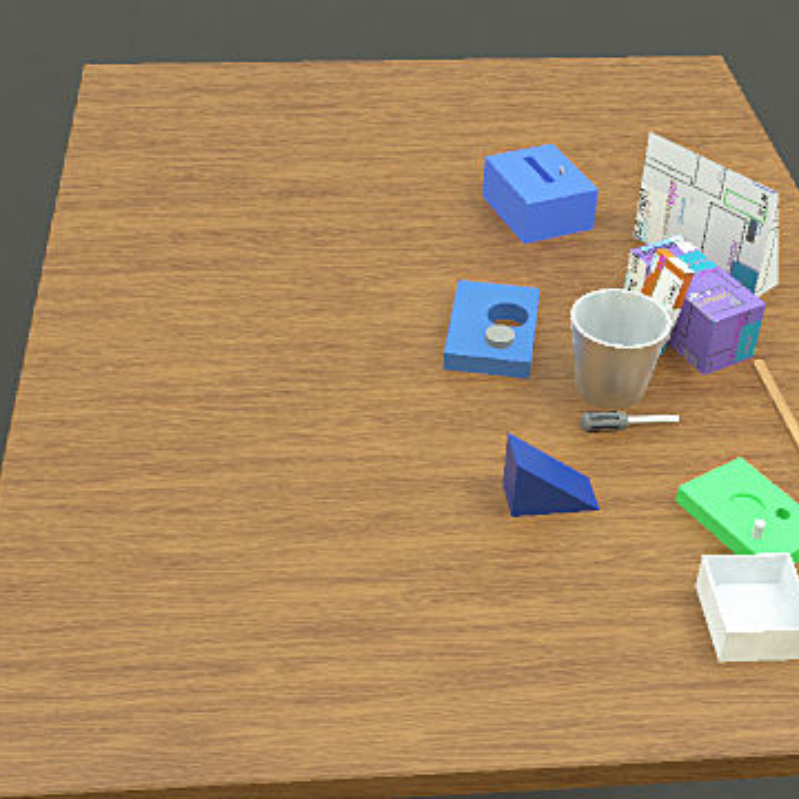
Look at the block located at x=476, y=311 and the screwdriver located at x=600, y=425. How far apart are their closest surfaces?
About 7.7 cm.
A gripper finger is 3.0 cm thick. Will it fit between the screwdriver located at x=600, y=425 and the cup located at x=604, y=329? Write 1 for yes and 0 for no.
0
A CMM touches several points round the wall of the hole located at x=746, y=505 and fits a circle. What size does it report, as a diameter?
About 2.9 cm.
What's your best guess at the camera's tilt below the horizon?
About 40 deg.
